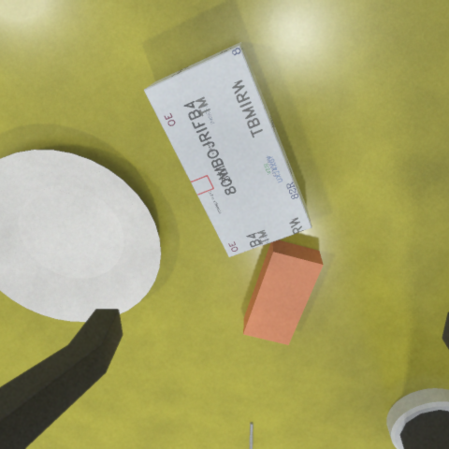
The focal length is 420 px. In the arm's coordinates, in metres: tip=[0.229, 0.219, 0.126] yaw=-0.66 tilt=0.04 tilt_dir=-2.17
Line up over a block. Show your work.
Block: pixel (282, 291)
Going straight down, the gripper lands at: (267, 153)
Gap right in the image: about 0.014 m
Gap up in the image: about -0.127 m
Image right, in the arm's axes = (cos(yaw), sin(yaw)) = (cos(-0.66), sin(-0.66)) = (0.790, -0.613)
Image up, in the arm's axes = (-sin(yaw), cos(yaw)) = (0.613, 0.790)
Move = gap right * image right + gap up * image up = 0.014 * (0.790, -0.613) + (-0.127) * (0.613, 0.790) = (-0.067, -0.109) m
Goal = tip + move = (0.229, 0.219) + (-0.067, -0.109) = (0.162, 0.110) m
Length of the move = sqrt((-0.067)^2 + (-0.109)^2) = 0.128 m
Already lined up (within 0.02 m)? 0.128 >= 0.02, so no
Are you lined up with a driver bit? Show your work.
Driver bit: pixel (251, 435)
Going straight down, the gripper lands at: (267, 153)
Gap right in the image: about -0.013 m
Gap up in the image: about -0.339 m
Image right, in the arm's axes = (cos(yaw), sin(yaw)) = (cos(-0.66), sin(-0.66)) = (0.790, -0.613)
Image up, in the arm's axes = (-sin(yaw), cos(yaw)) = (0.613, 0.790)
Move = gap right * image right + gap up * image up = -0.013 * (0.790, -0.613) + (-0.339) * (0.613, 0.790) = (-0.218, -0.260) m
Goal = tip + move = (0.229, 0.219) + (-0.218, -0.260) = (0.011, -0.041) m
Length of the move = sqrt((-0.218)^2 + (-0.260)^2) = 0.339 m
Lined up (within 0.02 m)? 0.339 >= 0.02, so no
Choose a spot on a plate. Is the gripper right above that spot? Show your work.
Plate: pixel (61, 235)
Going straight down, the gripper lands at: (267, 153)
Gap right in the image: about -0.177 m
Gap up in the image: about -0.083 m
Image right, in the arm's axes = (cos(yaw), sin(yaw)) = (cos(-0.66), sin(-0.66)) = (0.790, -0.613)
Image up, in the arm's axes = (-sin(yaw), cos(yaw)) = (0.613, 0.790)
Move = gap right * image right + gap up * image up = -0.177 * (0.790, -0.613) + (-0.083) * (0.613, 0.790) = (-0.191, 0.043) m
Goal = tip + move = (0.229, 0.219) + (-0.191, 0.043) = (0.038, 0.262) m
Length of the move = sqrt((-0.191)^2 + 0.043^2) = 0.196 m
Lined up (within 0.02 m)? 0.196 >= 0.02, so no
